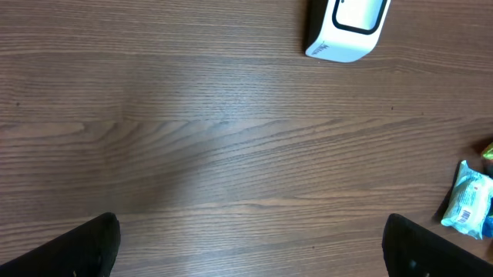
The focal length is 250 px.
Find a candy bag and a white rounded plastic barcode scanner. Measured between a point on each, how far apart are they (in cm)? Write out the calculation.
Candy bag: at (470, 204), depth ~ 43.7 cm
White rounded plastic barcode scanner: at (347, 20), depth ~ 32.5 cm
Difference across the image ~ 37.8 cm
Depth difference = 43.7 - 32.5 = 11.2 cm
Total distance = sqrt(difference across the image**2 + depth difference**2) = sqrt(37.8**2 + 11.2**2) = 39.4 cm
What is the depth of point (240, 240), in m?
0.378
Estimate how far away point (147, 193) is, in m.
0.342
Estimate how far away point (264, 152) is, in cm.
37.9
